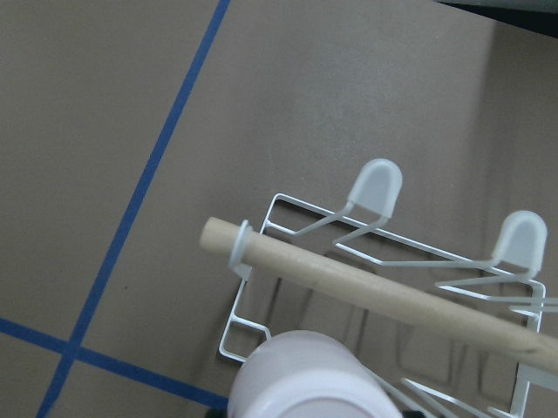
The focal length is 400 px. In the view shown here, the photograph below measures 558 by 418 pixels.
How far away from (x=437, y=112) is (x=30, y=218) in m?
0.362

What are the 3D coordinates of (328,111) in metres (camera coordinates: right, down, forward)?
(0.043, -0.086, 0.361)

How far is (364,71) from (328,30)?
5.3 cm

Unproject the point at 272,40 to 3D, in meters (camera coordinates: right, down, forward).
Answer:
(-0.007, -0.156, 0.375)

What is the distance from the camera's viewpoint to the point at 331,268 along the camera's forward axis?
15.6 centimetres

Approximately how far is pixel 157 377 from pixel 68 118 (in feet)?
0.757

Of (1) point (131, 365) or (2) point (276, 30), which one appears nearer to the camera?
(1) point (131, 365)

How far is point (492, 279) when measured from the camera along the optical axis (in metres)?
0.332

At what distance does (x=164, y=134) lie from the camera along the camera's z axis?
0.351 m

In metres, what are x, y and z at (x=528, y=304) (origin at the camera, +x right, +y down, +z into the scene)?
(0.203, 0.079, 0.328)

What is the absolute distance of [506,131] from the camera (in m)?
0.362

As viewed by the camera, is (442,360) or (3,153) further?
(3,153)

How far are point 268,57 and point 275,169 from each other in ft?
0.354

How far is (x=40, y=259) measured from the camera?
12.76 inches

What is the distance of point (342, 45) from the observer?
14.81 inches

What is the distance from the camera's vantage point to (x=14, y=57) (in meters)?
0.363

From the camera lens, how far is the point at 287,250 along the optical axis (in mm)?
158

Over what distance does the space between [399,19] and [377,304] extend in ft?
1.066

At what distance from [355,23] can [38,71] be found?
0.293 metres

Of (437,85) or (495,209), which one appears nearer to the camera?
(495,209)

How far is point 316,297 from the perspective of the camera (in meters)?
0.323
